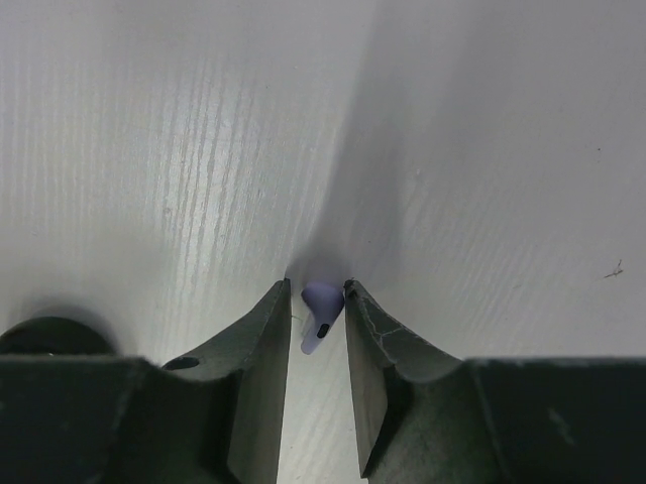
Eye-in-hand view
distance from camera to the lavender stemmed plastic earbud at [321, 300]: 0.147 m
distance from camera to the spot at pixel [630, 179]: 0.133 m
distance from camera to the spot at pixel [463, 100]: 0.126 m
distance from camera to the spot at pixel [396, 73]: 0.124 m
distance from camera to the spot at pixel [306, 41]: 0.122 m
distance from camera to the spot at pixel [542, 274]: 0.146 m
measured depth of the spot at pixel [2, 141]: 0.137 m
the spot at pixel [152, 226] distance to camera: 0.146 m
